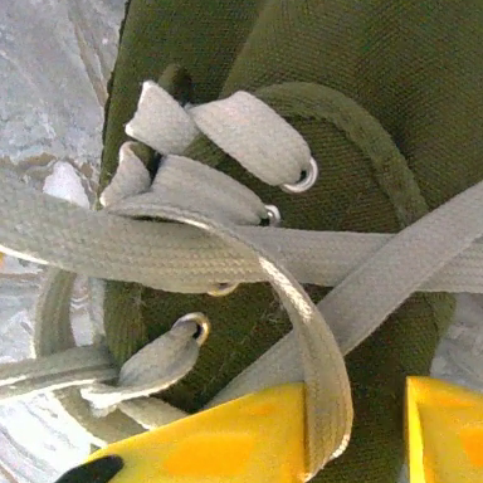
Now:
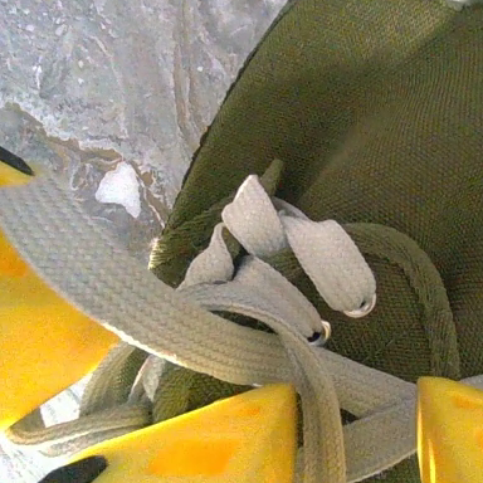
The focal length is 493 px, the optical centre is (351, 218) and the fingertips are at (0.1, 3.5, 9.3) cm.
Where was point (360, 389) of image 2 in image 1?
[325, 256]
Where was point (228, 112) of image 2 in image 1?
[126, 49]
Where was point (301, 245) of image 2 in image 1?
[212, 126]
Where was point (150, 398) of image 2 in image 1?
[101, 332]
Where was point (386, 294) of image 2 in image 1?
[326, 157]
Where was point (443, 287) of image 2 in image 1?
[385, 132]
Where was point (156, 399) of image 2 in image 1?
[107, 331]
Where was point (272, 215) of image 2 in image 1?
[176, 110]
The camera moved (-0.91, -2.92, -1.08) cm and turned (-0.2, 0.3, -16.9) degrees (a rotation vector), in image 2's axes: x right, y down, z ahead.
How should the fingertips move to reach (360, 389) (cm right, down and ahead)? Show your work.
In image 1: (325, 256)
Lens distortion: small
Corrected for the turn = (325, 256) rotated by (0.2, -0.3, 16.9) degrees = (313, 245)
Parallax in y = 245 − 389 = -144 px
Pixels from centre = 245 − 218 = 27 px
Depth = (focal length × move down − pixels from centre × move ahead) / parallax = (493 × (-2.92) − 27 × (-1.08)) / (-144) = (-1439.56 − (-29.16)) / (-144) = -1410.4 / (-144) = 9.8 cm
Right of the camera = (x − centre x) × depth / focal length = (360 − 351) × 9.8 / 493 = 0.2 cm
Down from the camera = (y − centre y) × depth / focal length = (389 − 218) × 9.8 / 493 = 3.4 cm
Offset = (right, down, depth) − fingertips = (0.2, 3.4, 9.8) − (0.1, 3.5, 9.3) = (0.1, -0.1, 0.5) cm
If I closed now, would that point be between the fingertips? yes
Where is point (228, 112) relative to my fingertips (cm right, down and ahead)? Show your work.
In image 1: (126, 49)
Lens distortion: small
Corrected for the turn = (126, 49) rotated by (0.2, -0.3, 16.9) degrees = (182, -12)
Parallax in y = -12 − 112 = -124 px
Pixels from centre = -12 − 218 = -230 px
Depth = (focal length × move down − pixels from centre × move ahead) / parallax = (493 × (-2.92) − (-230) × (-1.08)) / (-124) = (-1439.56 − 248.4) / (-124) = -1687.96 / (-124) = 13.6 cm
Right of the camera = (x − centre x) × depth / focal length = (228 − 351) × 13.6 / 493 = -3.4 cm
Down from the camera = (y − centre y) × depth / focal length = (112 − 218) × 13.6 / 493 = -2.9 cm
Offset = (right, down, depth) − fingertips = (-3.4, -2.9, 13.6) − (0.1, 3.5, 9.3) = (-3.5, -6.4, 4.3) cm
If I closed now, would that point be between the fingertips? no
